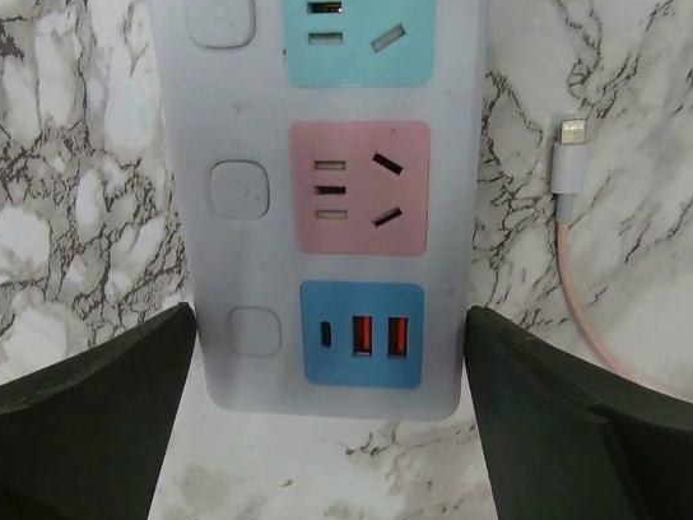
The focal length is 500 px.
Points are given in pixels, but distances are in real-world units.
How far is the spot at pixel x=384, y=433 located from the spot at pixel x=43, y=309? around 13.9 centimeters
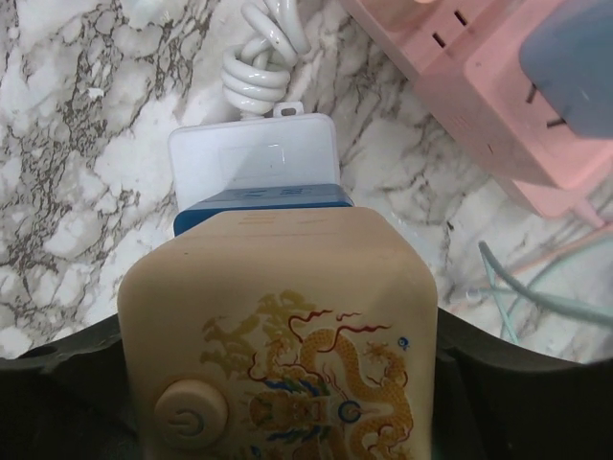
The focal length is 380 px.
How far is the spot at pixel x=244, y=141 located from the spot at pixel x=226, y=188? around 2.3 centimeters
